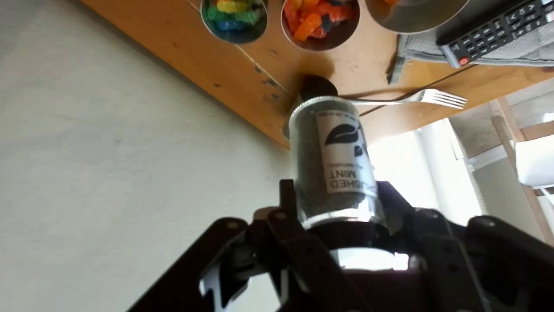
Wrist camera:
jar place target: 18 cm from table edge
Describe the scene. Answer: A black gripper holds a glass jar with a dark lid and a white mint label near the edge of a wooden table. On the table are a fork, metal cups with colorful pieces in them, a metal bowl, and a black remote on a gray cloth. A pale, plain surface fills the left side, and a bright area is visible to the right.
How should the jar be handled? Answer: Grip firmly but gently; it looks like glass
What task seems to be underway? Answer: Moving a mint jar
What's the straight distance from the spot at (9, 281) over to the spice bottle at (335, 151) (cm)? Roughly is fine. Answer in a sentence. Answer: It's about 26 centimeters.
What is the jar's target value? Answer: 18 cm from the table edge
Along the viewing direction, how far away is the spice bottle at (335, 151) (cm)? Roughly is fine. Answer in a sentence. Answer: The spice bottle at (335, 151) sits about 15 centimeters away.
